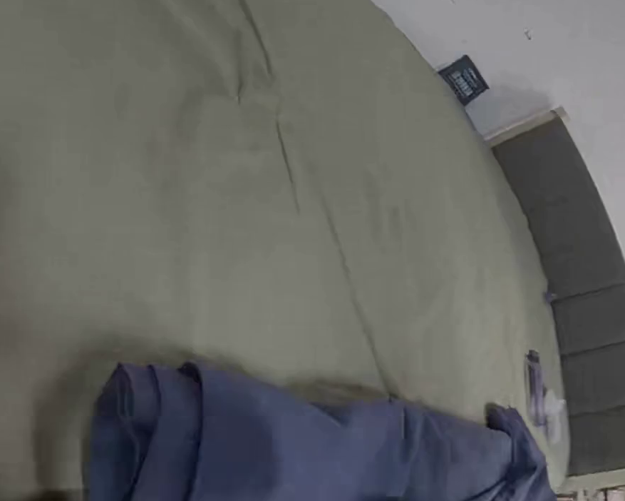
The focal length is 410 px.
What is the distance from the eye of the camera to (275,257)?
220 mm

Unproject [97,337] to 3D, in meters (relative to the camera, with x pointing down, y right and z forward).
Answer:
(0.029, -0.075, 0.125)

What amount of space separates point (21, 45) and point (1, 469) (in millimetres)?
178

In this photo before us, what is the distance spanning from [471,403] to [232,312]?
340 mm

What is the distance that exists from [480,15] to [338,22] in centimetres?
79.5

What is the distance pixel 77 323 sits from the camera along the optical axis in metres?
0.121

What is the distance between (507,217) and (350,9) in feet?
2.177

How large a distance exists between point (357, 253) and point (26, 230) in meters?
0.221

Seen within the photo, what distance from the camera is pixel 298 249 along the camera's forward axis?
0.239m

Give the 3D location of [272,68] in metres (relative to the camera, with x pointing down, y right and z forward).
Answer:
(-0.145, -0.026, 0.305)

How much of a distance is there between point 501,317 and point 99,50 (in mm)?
655

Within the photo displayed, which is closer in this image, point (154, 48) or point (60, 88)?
point (60, 88)

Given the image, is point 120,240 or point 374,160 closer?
point 120,240

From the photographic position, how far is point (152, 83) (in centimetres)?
19.5

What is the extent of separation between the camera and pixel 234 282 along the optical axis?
0.189m

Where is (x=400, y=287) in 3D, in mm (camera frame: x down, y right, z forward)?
(29, 75, 337)

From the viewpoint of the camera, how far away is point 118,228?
149mm

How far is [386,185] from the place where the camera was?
1.293 ft

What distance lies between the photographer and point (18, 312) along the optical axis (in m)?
0.106

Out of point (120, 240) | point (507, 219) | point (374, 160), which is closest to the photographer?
point (120, 240)

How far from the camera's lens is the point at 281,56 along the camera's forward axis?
329 millimetres

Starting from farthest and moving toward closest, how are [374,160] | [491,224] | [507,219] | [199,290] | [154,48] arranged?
[507,219], [491,224], [374,160], [154,48], [199,290]

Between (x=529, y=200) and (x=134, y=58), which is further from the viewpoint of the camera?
(x=529, y=200)
